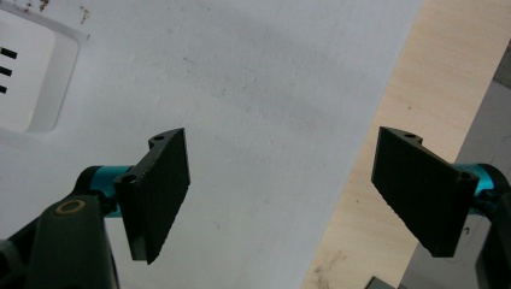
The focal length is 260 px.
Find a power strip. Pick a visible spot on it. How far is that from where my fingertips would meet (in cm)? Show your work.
Where the fingertips would meet: at (275, 159), depth ≈ 11.2 cm
Power strip: at (37, 51), depth ≈ 19.8 cm
Forward = object depth - fingertip depth = 19.8 - 11.2 = 8.6 cm
Right of the fingertips ≈ -17.4 cm
Down from the fingertips ≈ -7.8 cm
Total distance = sqrt(forward^2 + right^2 + down^2) = sqrt(8.6^2 + (-17.4)^2 + (-7.8)^2) = 20.9 cm
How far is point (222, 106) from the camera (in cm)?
24.2
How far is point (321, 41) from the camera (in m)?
0.242
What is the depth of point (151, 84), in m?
0.236
